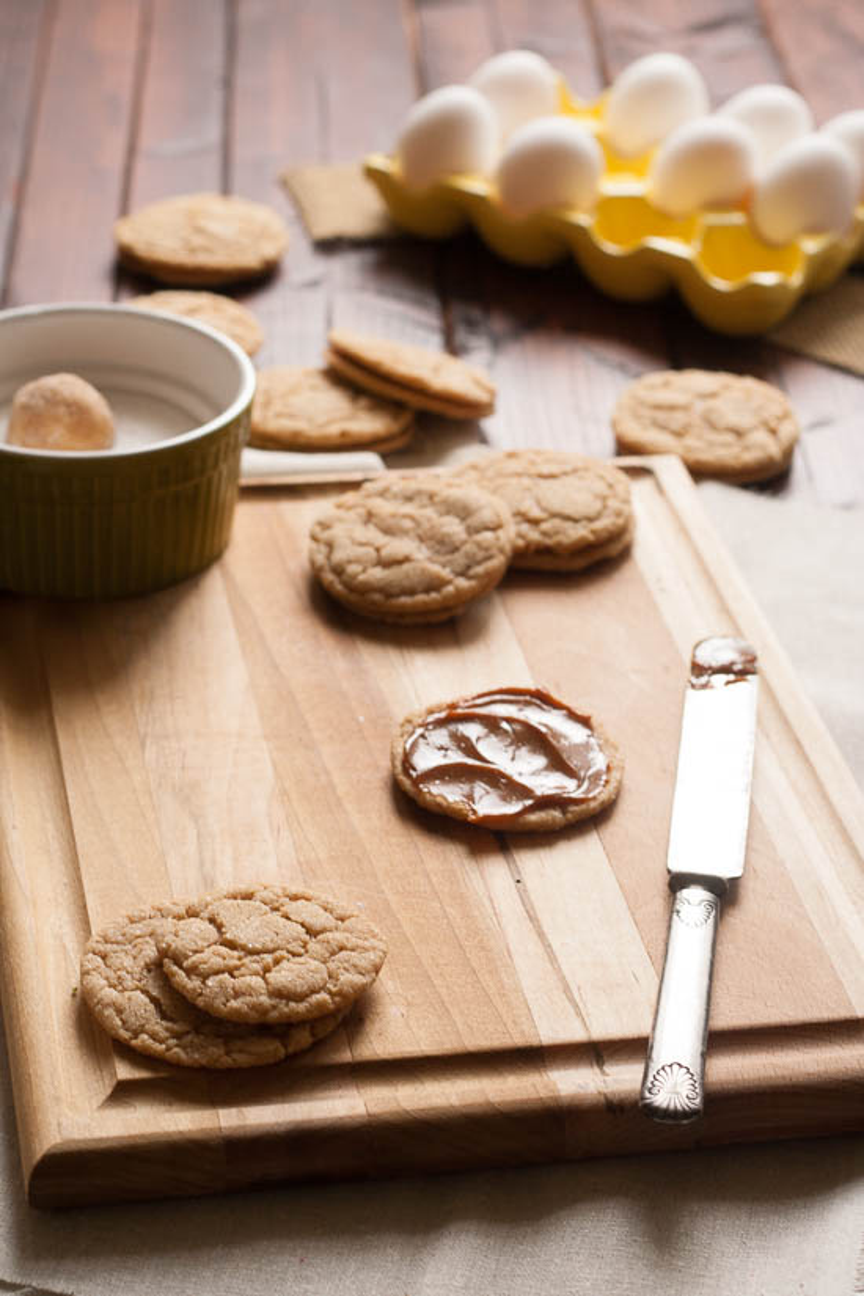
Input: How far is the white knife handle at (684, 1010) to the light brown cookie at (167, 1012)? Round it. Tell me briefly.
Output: That's roughly 13 cm.
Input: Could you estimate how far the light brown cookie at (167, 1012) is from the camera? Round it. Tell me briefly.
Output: 60 cm, roughly.
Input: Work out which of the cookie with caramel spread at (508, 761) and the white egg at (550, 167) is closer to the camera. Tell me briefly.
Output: Looks like the cookie with caramel spread.
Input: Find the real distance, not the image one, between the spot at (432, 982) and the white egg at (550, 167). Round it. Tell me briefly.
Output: Around 46 cm, point to point.
